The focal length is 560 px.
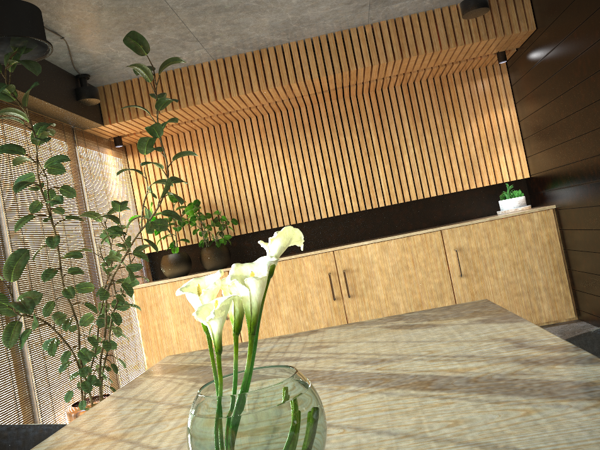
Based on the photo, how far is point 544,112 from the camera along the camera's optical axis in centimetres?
590

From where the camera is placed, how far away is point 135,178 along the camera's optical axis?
720cm

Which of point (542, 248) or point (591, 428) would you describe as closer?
point (591, 428)

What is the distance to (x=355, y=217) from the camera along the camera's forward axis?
7.13 m

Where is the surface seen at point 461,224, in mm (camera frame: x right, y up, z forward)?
(1789, 4, 6204)

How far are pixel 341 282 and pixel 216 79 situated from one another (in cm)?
261

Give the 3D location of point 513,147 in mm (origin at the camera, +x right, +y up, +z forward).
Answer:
(2580, 939, 6757)

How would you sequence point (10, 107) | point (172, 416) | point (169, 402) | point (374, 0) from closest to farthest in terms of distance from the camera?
point (172, 416) < point (169, 402) < point (10, 107) < point (374, 0)

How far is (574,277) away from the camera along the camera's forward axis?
5.99 meters

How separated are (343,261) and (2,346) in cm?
353

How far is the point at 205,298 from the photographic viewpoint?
1.20 meters

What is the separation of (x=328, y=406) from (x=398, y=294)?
15.4 feet

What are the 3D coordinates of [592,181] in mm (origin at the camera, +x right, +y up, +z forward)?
(2653, 397, 5086)

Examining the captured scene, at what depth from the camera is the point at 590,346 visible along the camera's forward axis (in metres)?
2.25

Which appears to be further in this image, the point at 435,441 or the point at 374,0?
the point at 374,0

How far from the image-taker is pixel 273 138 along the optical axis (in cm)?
723

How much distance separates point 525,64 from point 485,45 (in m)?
0.61

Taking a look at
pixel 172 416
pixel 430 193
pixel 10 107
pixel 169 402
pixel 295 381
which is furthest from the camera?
pixel 430 193

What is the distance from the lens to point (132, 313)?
647cm

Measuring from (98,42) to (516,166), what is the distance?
485 centimetres

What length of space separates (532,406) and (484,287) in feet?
16.5

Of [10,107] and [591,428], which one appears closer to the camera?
[591,428]

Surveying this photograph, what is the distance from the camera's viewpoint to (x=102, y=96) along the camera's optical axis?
239 inches
